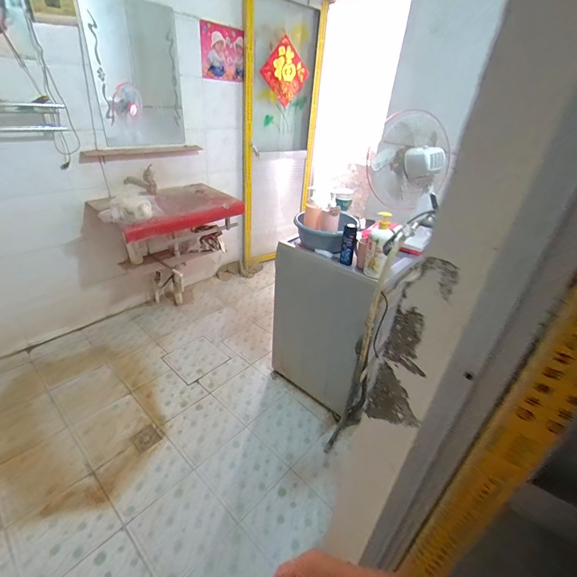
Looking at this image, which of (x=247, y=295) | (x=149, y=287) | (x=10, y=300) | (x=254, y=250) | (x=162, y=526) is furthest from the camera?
(x=254, y=250)

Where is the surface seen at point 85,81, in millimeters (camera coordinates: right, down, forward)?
(-1050, -1070, 1641)

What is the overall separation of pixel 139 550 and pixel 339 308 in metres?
1.129

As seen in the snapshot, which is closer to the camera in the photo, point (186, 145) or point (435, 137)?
point (435, 137)

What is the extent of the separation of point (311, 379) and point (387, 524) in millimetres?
1064

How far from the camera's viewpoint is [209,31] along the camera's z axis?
1988 millimetres

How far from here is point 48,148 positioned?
1.664 metres

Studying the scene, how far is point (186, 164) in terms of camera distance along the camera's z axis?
2.372 meters

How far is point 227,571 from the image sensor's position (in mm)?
1086

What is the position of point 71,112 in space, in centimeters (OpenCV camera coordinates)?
(-112.7, -91.3, 164.7)

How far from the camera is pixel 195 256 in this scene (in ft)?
7.590

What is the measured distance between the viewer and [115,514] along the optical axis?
3.991ft

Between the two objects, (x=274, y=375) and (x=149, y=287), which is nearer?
(x=274, y=375)

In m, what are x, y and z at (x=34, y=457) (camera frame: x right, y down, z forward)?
(-1.099, 0.729, 1.372)

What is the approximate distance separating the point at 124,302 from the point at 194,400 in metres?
1.021

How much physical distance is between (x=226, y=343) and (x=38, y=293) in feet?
3.826

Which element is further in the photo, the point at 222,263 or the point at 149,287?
the point at 222,263

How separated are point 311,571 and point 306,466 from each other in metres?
1.134

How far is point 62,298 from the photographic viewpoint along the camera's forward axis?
6.599 feet

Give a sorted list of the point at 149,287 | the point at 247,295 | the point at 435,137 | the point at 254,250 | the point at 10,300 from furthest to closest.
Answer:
1. the point at 254,250
2. the point at 247,295
3. the point at 149,287
4. the point at 10,300
5. the point at 435,137

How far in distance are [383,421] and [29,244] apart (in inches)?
84.09

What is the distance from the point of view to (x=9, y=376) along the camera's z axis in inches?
70.83

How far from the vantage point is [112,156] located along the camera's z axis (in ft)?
6.100
